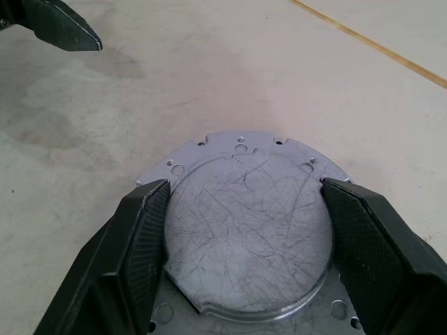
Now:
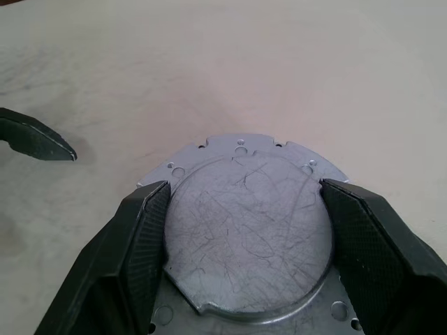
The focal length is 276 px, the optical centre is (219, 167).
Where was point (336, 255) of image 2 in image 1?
on the gripper
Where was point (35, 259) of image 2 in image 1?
[62, 188]
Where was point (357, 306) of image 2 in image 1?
on the gripper
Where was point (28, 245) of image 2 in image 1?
[55, 173]
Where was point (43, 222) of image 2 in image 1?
[70, 153]
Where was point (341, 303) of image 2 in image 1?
on the gripper
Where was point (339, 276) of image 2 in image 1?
on the gripper
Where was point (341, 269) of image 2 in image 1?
on the gripper
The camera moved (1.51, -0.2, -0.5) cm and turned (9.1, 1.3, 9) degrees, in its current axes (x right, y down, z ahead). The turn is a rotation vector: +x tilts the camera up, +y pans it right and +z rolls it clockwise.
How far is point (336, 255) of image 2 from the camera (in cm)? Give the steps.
Same point in image 1: it moves with the camera, so can't triangulate
Depth by eye ≈ 8.5 cm
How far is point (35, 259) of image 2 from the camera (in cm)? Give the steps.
Same point in image 1: (62, 188)
Lens distortion: small
With the camera's turn undone = (62, 188) rotated by (-9.1, -1.3, -9) degrees = (57, 260)
Parallax in x = 57 - 35 = 22 px
Pixels from centre = 57 - 219 = -162 px
Depth = (focal length * move right - pixels from centre * move ahead) / parallax = (276 * 1.51 - (-162) * (-0.5)) / 22 = (416.76 - 81) / 22 = 335.76 / 22 = 15.3 cm
